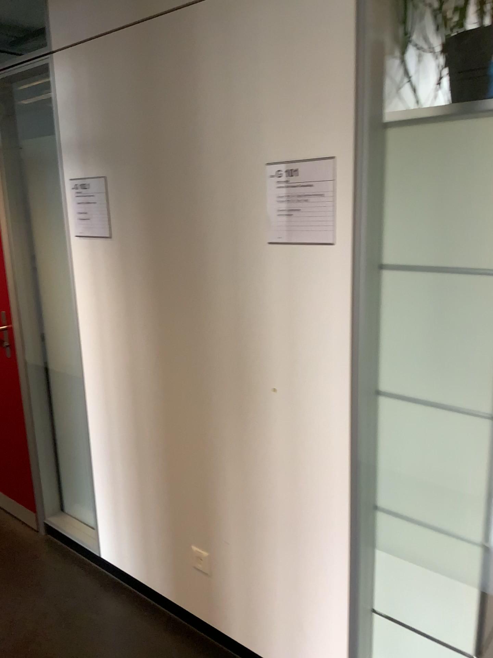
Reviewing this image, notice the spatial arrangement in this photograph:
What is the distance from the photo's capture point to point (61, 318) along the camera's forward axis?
2492 mm

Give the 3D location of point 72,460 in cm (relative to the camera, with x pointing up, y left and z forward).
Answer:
(-68, 85, 269)

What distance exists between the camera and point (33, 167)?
2.38m

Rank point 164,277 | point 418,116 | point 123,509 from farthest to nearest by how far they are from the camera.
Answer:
point 123,509 > point 164,277 > point 418,116

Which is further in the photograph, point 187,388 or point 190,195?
point 187,388

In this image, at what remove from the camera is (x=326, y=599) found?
1625 mm

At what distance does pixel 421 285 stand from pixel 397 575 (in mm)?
848

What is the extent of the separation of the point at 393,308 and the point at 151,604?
5.32 feet

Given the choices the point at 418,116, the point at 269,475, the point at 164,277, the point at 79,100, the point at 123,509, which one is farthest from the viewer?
the point at 123,509

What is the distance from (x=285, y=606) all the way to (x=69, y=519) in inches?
55.0

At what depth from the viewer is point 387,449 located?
59.8 inches

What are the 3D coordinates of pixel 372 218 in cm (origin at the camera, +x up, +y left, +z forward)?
(25, -31, 134)

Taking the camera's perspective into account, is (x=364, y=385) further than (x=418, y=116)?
Yes

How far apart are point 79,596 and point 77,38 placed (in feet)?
7.16

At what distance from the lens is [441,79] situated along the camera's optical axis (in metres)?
1.62

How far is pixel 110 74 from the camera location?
1839mm

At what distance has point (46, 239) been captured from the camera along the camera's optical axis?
243 cm

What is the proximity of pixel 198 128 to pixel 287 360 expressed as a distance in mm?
732

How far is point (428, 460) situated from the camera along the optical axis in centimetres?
145

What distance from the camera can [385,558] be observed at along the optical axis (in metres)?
1.60

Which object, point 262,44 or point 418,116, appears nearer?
point 418,116

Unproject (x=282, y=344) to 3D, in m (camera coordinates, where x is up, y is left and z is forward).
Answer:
(-0.06, -0.11, 1.57)

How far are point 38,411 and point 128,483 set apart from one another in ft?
2.39
